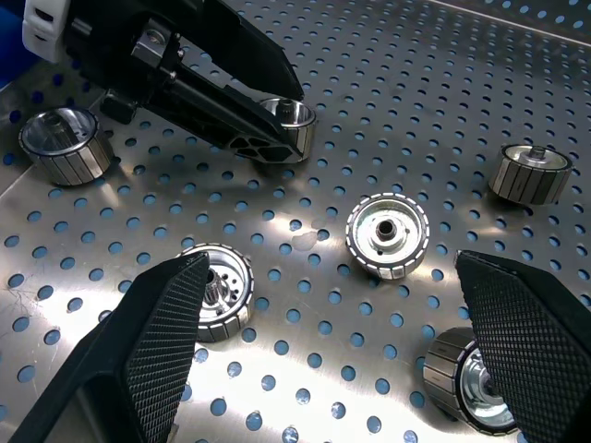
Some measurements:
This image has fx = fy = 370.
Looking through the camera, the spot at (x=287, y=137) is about 195 millimetres away.
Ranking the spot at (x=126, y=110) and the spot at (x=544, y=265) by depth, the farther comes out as the spot at (x=544, y=265).
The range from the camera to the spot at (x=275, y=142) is 190 millimetres.
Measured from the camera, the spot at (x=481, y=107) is 269 millimetres away.
